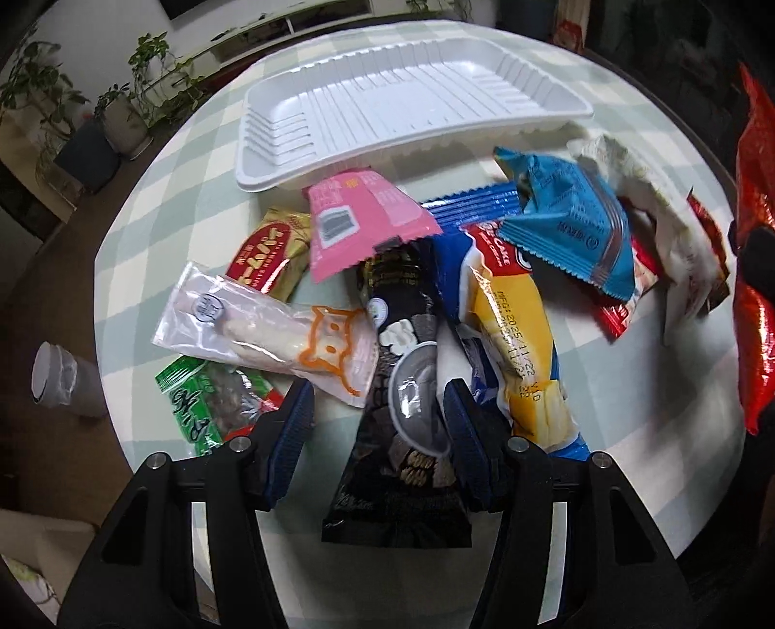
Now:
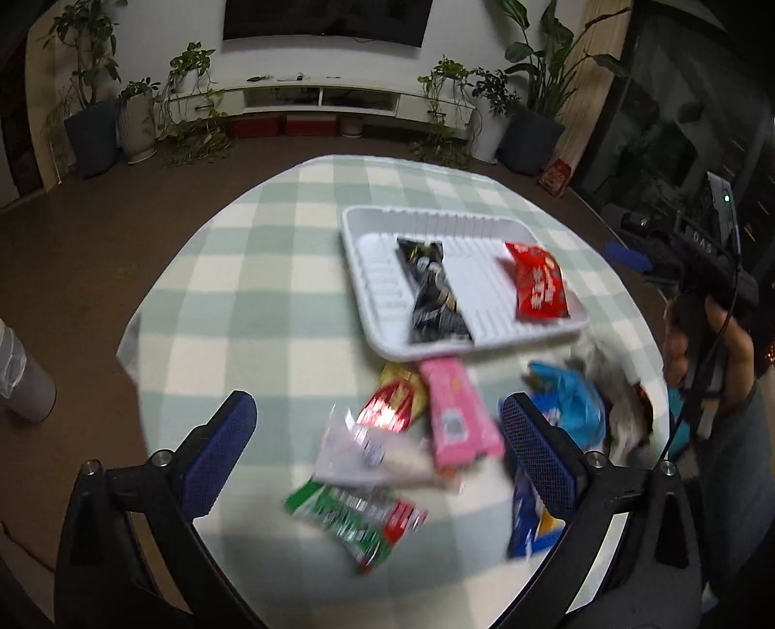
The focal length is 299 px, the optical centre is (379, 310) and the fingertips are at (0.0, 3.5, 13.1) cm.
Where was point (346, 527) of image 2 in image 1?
[188, 416]
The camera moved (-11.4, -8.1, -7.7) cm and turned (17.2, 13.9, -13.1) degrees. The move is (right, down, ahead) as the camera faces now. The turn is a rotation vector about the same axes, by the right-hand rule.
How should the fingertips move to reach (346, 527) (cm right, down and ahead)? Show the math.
In image 1: (188, 416)
Lens distortion: too large to triangulate
Depth by eye ~ 16.1 cm
Right of the camera ~ -2.2 cm
Down from the camera ~ 14.6 cm
Offset = (right, down, depth) - fingertips = (-2.2, 14.6, 16.1) - (0.0, 3.5, 13.1) = (-2.2, 11.1, 3.0) cm
Between the fingers? no
